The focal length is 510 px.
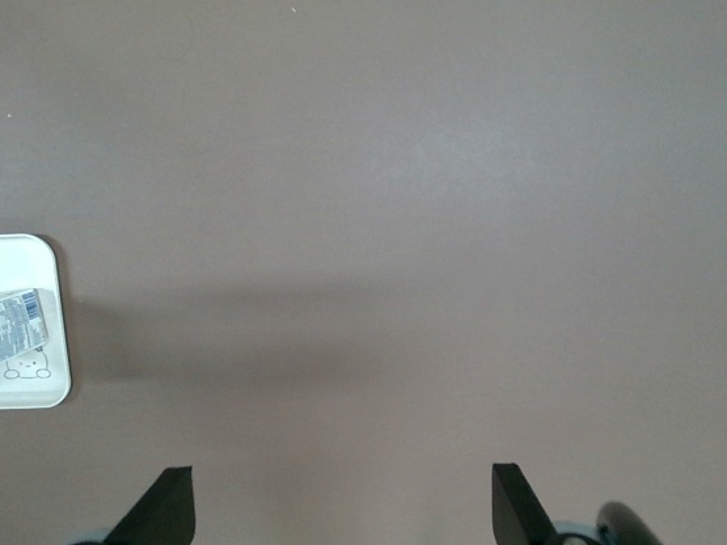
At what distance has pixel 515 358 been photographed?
24.35 inches

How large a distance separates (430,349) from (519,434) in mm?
160

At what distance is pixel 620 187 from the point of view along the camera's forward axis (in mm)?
587

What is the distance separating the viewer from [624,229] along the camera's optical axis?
0.59 metres

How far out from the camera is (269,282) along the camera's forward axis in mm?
622

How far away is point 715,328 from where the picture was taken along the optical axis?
1.974 feet

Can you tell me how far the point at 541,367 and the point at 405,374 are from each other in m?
0.17

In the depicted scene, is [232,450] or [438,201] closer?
[438,201]

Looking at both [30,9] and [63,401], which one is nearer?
[30,9]

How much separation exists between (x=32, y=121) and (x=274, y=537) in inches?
23.72

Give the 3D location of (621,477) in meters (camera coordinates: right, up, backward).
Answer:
(0.332, -0.264, -0.631)

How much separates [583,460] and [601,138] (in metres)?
0.40

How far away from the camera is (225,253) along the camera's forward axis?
2.035 feet

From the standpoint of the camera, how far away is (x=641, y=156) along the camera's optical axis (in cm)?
58.2

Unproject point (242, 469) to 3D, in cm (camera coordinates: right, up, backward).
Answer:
(-15.7, -25.7, -65.5)

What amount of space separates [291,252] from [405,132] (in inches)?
7.65

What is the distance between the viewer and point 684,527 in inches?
25.02

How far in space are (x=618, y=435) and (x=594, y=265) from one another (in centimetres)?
22.2

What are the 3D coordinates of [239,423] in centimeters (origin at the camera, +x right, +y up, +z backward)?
(-15.9, -19.4, -64.7)

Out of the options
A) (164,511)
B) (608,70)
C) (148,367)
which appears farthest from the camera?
(148,367)

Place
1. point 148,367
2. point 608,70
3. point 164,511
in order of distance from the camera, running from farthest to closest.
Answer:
1. point 148,367
2. point 608,70
3. point 164,511

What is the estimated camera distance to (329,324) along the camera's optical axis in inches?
24.61

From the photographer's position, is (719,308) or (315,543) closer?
(719,308)
